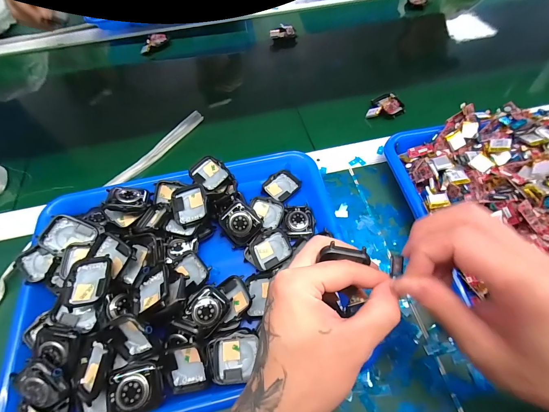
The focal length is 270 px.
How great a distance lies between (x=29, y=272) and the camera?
27.5 centimetres

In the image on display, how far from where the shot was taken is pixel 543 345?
13.8 centimetres

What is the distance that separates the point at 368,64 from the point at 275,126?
22.63 inches

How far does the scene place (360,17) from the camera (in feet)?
3.782

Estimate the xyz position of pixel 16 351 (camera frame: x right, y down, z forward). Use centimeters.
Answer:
(-23.1, 13.1, 24.5)

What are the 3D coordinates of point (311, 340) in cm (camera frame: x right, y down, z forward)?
(2.2, 7.8, 15.8)

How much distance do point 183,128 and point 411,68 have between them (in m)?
1.082

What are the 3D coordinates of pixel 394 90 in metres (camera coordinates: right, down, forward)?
(0.537, -0.513, 1.221)

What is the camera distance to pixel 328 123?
1.541 meters

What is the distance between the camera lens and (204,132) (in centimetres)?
149.8

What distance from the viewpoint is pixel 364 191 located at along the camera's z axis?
1.162 ft

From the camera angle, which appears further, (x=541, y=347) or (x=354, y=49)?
(x=354, y=49)

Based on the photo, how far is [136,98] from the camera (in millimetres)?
1872

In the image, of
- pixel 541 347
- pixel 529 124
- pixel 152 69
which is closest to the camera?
pixel 541 347

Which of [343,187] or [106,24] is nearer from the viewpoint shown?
[343,187]

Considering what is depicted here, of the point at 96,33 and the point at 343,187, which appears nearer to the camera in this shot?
the point at 343,187

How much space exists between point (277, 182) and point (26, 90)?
702mm

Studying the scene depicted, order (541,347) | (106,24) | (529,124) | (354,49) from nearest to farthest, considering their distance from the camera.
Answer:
(541,347)
(529,124)
(106,24)
(354,49)

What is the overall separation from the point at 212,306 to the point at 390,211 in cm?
23.5

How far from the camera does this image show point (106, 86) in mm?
1782

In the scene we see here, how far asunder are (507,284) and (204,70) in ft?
3.590

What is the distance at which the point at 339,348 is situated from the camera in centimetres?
15.7
